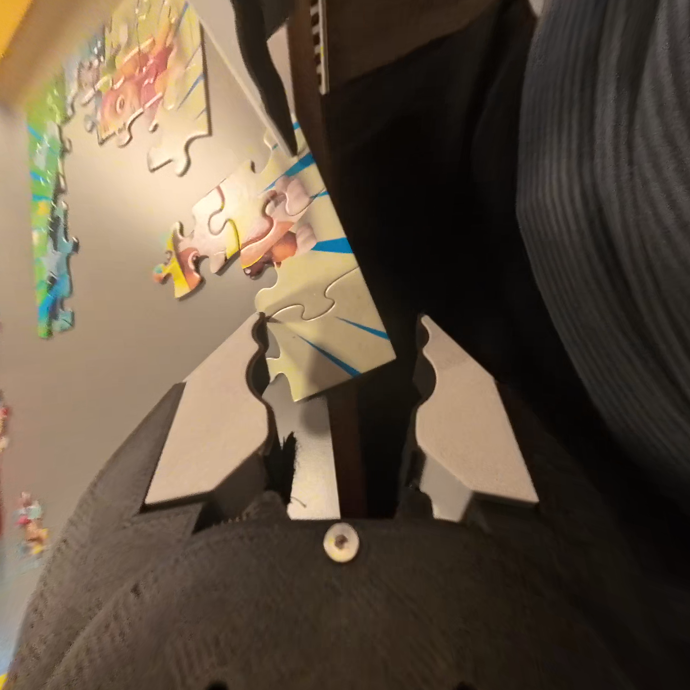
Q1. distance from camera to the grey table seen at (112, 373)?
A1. Roughly 0.215 m from the viewpoint.

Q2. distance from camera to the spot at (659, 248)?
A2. Roughly 0.089 m from the viewpoint.

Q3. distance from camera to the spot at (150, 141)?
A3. Roughly 0.196 m from the viewpoint.

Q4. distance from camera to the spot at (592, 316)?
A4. Roughly 0.115 m from the viewpoint.

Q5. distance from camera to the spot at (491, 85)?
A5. Roughly 0.161 m from the viewpoint.

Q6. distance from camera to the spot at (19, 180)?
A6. Roughly 0.284 m from the viewpoint.

